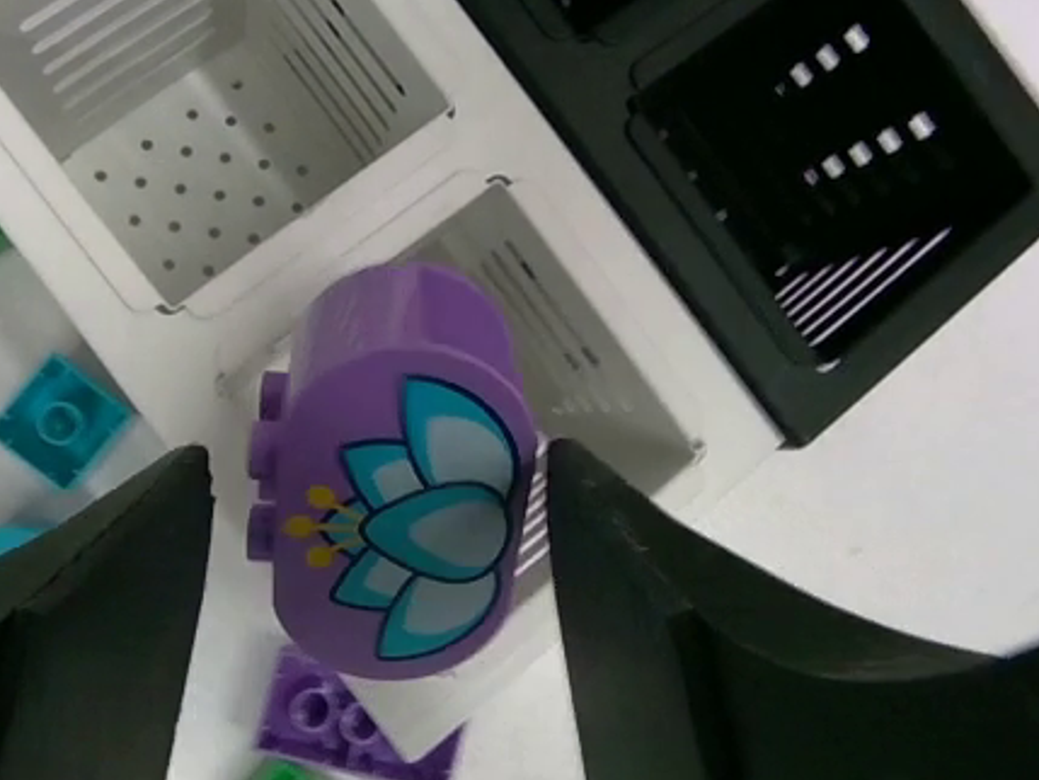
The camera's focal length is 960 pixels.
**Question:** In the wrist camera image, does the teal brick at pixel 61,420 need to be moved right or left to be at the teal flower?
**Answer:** Right

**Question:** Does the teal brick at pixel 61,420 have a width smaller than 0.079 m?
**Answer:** Yes

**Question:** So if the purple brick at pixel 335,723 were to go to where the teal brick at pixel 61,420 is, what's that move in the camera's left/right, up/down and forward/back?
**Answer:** Left 0.084 m; up 0.094 m; back 0.002 m

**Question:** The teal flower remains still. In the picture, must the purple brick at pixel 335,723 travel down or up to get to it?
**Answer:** Up

